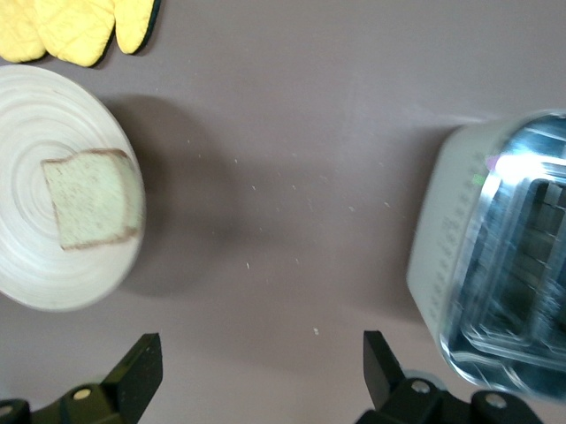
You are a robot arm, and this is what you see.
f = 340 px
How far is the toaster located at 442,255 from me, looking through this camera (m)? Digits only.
0.342
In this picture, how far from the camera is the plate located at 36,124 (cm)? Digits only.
44.8
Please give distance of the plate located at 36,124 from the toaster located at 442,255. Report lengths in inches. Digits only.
20.6
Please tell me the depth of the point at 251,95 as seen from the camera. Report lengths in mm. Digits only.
467
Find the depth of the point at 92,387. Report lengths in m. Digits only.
0.107
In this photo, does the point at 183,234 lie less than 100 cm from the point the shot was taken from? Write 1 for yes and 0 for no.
1
